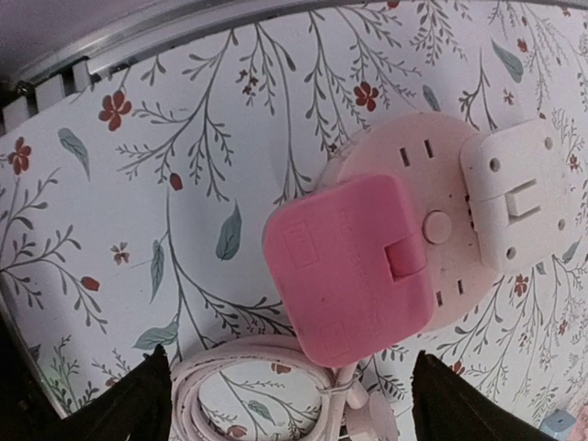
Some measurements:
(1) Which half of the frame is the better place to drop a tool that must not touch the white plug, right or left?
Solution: left
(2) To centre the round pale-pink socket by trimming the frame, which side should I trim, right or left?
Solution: left
